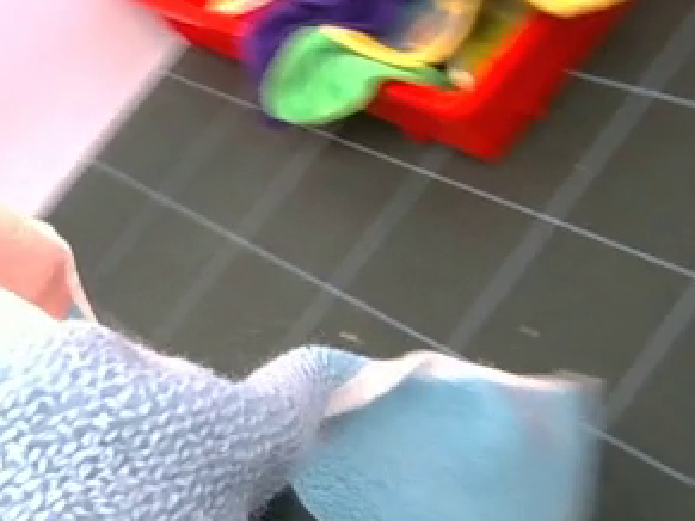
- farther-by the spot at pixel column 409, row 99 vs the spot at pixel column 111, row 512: 54.9 cm
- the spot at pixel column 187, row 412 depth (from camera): 9.0 cm
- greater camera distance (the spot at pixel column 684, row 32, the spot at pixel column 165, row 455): The spot at pixel column 684, row 32
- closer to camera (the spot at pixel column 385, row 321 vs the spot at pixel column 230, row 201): The spot at pixel column 385, row 321
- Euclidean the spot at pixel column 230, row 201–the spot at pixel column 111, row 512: 67.7 cm
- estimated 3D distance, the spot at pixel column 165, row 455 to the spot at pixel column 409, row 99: 56.0 cm
